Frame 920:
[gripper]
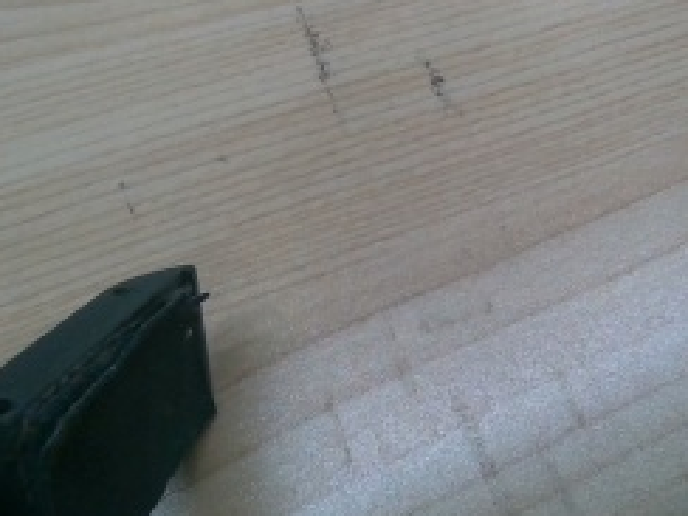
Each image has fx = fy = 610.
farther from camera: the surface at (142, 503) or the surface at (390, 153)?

The surface at (390, 153)

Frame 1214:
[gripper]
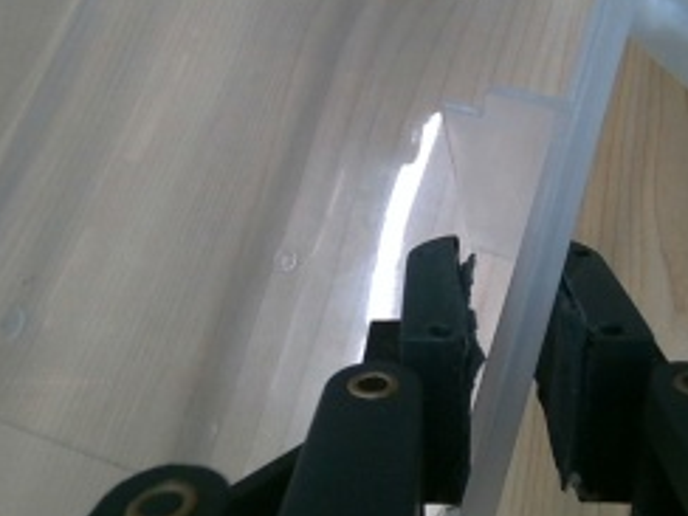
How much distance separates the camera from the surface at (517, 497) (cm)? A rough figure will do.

16cm

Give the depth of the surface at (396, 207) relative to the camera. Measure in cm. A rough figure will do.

19cm

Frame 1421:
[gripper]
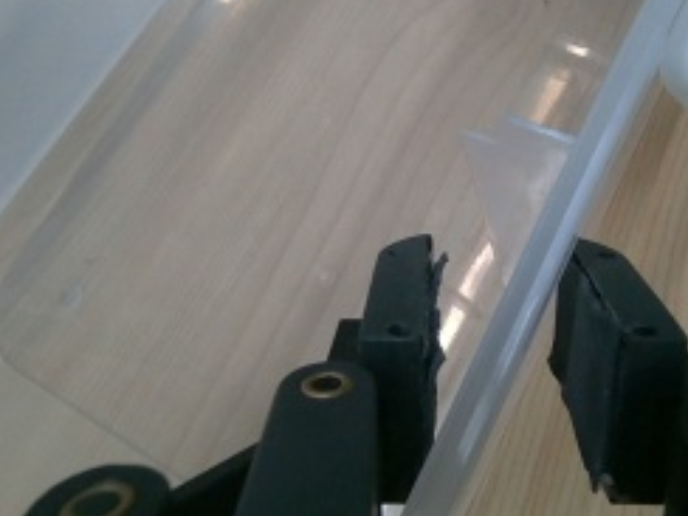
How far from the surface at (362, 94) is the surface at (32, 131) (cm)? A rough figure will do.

13cm

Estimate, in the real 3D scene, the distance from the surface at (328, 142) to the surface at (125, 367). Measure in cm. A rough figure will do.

10cm

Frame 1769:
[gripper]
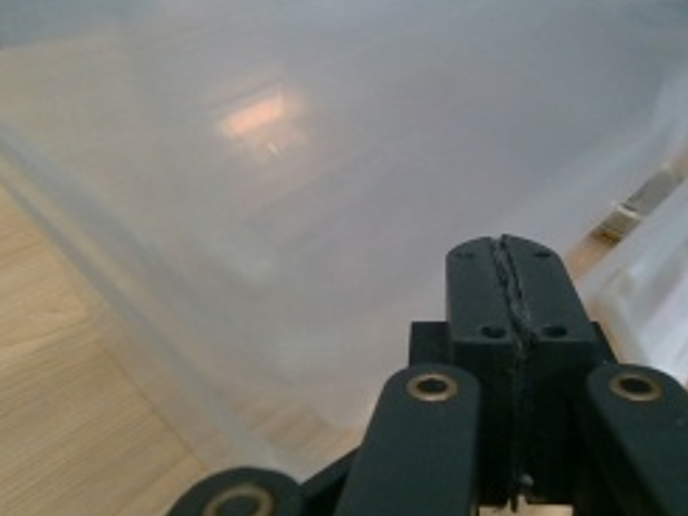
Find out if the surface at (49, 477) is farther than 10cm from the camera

Yes

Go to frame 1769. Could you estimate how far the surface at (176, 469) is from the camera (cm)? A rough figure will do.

25cm

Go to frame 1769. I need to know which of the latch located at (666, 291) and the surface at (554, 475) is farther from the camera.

The latch located at (666, 291)

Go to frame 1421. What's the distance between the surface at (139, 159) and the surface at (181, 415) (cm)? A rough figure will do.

9cm

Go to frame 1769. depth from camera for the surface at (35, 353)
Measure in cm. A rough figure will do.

29cm

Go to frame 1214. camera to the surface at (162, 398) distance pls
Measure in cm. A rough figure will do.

19cm

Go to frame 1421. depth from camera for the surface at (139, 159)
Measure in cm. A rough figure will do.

23cm

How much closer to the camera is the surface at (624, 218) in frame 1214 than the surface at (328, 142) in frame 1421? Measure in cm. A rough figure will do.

4cm

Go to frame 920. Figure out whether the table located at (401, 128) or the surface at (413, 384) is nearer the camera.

The surface at (413, 384)

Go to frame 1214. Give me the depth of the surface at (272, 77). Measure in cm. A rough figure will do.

21cm

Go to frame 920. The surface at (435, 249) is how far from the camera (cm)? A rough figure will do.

11cm

